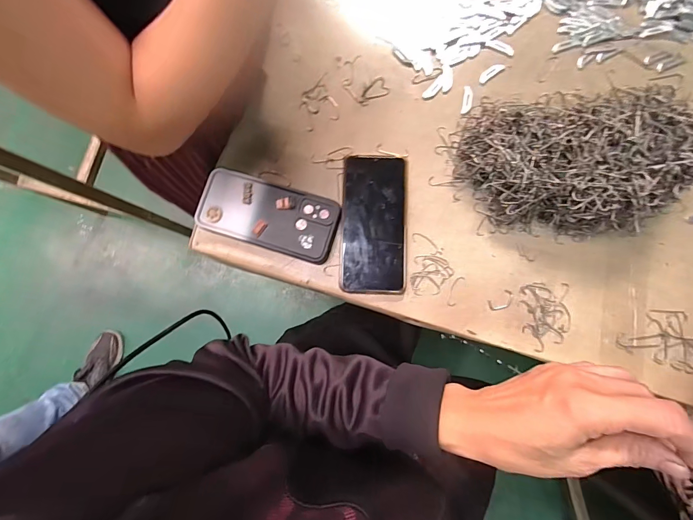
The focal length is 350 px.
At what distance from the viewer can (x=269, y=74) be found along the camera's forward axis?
0.464 m

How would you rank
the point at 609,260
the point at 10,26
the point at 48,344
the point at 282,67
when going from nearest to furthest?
the point at 10,26
the point at 609,260
the point at 282,67
the point at 48,344

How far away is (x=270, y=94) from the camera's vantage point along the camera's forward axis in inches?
18.15

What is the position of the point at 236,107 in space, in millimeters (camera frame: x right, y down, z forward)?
(-141, -195, 455)

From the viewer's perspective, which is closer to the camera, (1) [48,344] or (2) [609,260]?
(2) [609,260]

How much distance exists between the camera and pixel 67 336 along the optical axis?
4.067 ft

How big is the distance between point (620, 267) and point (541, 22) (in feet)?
1.068

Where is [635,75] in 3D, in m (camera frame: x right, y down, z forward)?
(0.357, -0.228, 0.438)

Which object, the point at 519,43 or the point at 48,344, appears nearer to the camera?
the point at 519,43

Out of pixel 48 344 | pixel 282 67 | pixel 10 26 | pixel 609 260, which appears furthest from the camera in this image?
pixel 48 344

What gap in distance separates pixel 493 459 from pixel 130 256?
1374 mm

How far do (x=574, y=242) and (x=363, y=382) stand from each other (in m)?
0.310

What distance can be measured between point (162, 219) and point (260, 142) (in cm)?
69.0

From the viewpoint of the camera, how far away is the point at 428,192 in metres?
0.436

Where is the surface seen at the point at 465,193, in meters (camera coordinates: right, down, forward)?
(0.146, -0.081, 0.433)

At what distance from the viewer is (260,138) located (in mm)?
455

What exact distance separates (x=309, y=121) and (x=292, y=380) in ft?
1.074

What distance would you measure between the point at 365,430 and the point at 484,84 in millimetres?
430

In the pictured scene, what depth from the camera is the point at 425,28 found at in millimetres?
466

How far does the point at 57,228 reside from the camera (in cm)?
129.0

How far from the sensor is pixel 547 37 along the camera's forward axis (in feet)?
1.488

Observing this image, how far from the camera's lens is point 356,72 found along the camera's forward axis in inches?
18.26
